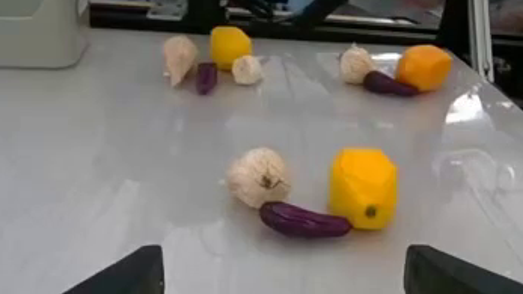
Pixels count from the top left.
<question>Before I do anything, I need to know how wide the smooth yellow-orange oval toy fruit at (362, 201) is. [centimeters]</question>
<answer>4.5 centimeters</answer>
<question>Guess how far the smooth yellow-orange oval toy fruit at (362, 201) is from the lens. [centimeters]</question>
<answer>31.9 centimeters</answer>
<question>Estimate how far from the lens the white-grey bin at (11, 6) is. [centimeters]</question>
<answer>62.1 centimeters</answer>
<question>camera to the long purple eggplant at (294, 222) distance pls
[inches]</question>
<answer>12.5 inches</answer>
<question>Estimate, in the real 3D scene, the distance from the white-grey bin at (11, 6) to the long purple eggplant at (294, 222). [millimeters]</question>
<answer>515 millimeters</answer>
